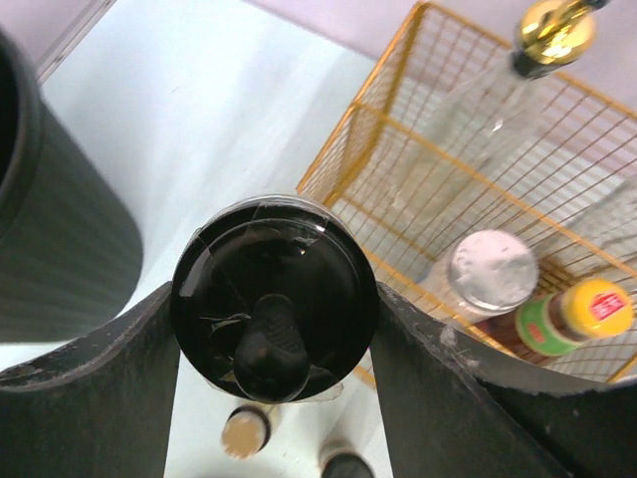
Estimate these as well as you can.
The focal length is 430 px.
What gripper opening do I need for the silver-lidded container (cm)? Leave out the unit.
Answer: 6.5
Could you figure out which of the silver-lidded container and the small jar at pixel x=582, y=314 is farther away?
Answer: silver-lidded container
